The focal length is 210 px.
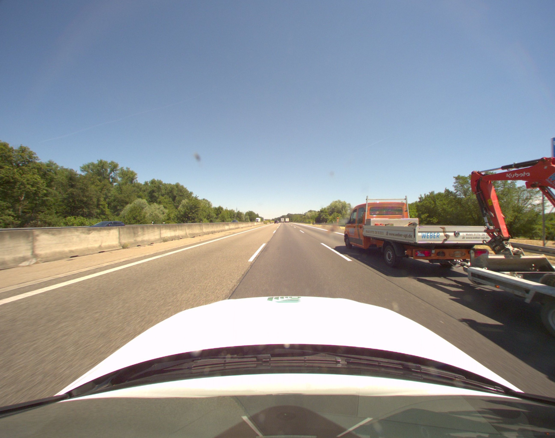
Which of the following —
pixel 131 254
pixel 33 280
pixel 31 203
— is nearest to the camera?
pixel 33 280

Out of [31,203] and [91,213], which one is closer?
[31,203]

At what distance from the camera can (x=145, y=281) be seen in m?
5.21

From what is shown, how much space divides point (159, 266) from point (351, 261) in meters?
6.59

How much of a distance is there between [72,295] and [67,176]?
86.9m

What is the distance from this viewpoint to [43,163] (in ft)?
179

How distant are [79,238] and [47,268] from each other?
260 centimetres

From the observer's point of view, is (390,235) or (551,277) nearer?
(551,277)

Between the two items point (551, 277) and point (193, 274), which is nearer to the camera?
point (551, 277)

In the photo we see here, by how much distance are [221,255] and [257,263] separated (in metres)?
2.53

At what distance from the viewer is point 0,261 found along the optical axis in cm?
628

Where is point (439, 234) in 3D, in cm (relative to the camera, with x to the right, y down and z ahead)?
(343, 37, 452)

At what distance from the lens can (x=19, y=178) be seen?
45696 millimetres

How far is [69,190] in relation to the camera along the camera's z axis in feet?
206

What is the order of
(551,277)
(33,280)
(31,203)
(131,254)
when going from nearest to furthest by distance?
(551,277) → (33,280) → (131,254) → (31,203)

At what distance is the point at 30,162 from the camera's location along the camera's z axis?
161ft

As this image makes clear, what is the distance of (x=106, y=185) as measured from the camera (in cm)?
7353

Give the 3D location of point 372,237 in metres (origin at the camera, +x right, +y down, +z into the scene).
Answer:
(3.51, 0.76, 7.98)

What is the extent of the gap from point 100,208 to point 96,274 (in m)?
93.9

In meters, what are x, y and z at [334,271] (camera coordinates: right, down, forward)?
(1.54, 1.54, 6.07)

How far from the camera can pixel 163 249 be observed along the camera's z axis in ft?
36.2

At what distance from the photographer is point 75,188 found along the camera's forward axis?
65.8 metres

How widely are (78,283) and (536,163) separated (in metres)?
9.90
